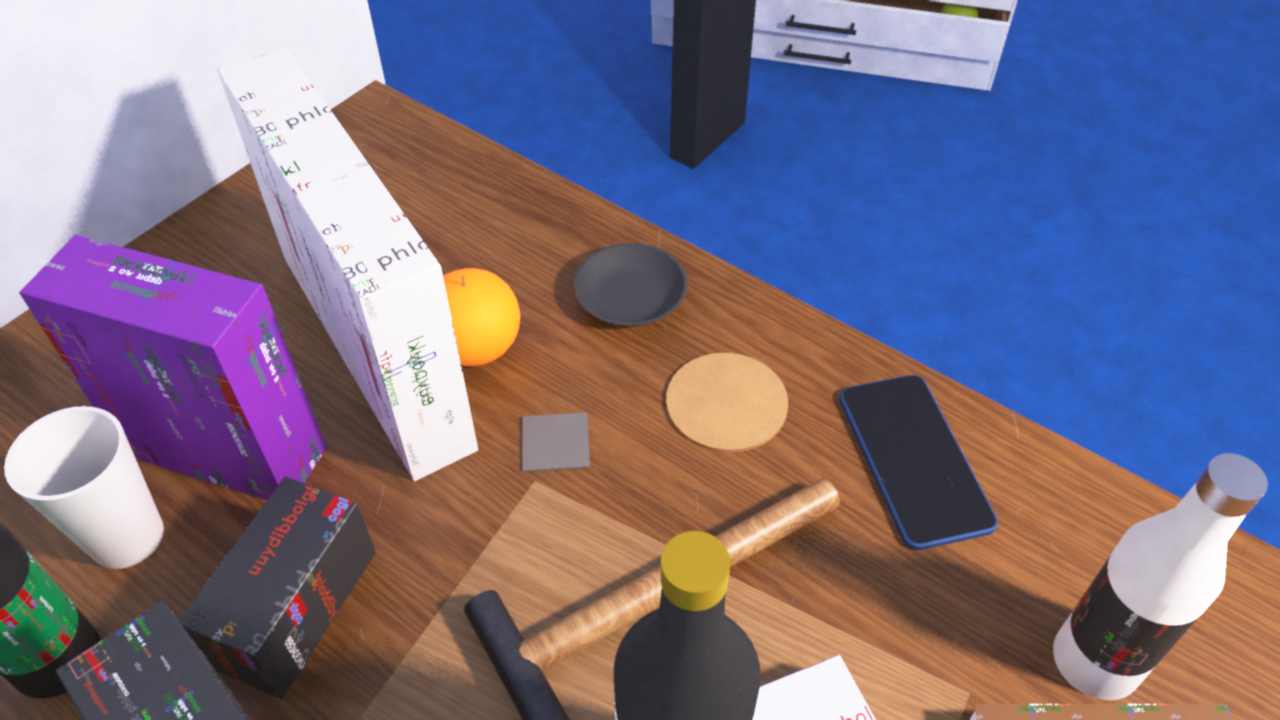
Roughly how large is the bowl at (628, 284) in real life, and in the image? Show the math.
Actual size ≈ 10.1 cm
Edges: (574, 284), (687, 284)
Size in pixels = 687 − 574 = 113 px
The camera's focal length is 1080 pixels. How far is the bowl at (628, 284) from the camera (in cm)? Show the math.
Depth = focal length × actual size ÷ size in pixels = 1080 × 10.1 ÷ 113 = 96.5 cm
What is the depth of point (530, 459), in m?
0.86
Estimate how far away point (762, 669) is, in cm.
75.0
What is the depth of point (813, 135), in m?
2.24
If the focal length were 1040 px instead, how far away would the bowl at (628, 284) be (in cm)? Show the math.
Depth = focal length × actual size ÷ size in pixels = 1040 × 10.1 ÷ 113 = 93.0 cm
